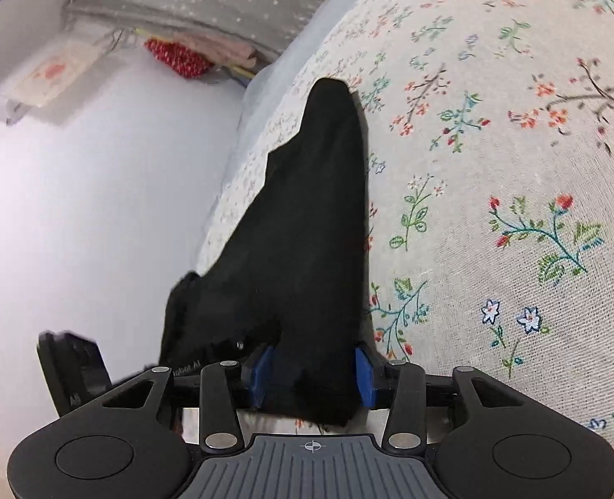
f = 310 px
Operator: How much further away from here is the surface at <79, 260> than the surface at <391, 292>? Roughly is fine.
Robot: 1.2 m.
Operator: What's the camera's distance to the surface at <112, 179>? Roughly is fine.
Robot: 1.6 m.
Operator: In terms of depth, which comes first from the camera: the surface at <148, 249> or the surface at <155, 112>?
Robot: The surface at <148, 249>.
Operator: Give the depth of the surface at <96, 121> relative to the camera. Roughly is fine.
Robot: 1.6 m.
